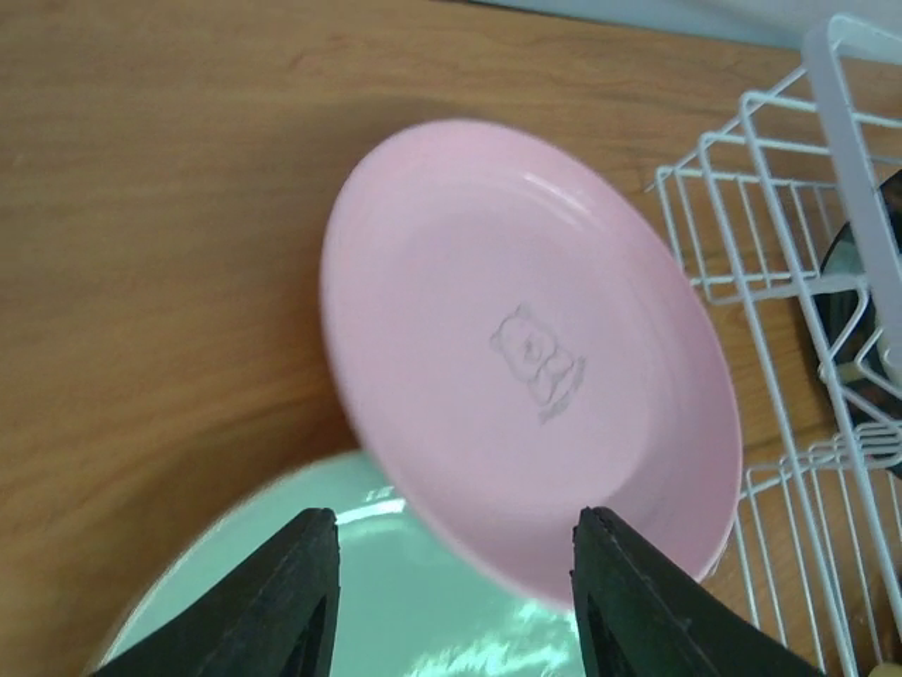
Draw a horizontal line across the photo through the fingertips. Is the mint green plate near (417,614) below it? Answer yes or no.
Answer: yes
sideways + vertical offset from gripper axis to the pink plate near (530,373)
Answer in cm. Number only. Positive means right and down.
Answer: +3.2, +3.6
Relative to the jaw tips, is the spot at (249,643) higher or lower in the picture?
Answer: lower
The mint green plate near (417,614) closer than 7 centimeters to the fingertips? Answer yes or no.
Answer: no
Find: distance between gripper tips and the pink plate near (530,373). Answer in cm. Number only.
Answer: 13.7
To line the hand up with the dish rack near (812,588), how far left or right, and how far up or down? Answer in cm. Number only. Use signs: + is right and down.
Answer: +20.6, +18.8
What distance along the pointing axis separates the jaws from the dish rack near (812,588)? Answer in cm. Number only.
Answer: 15.5
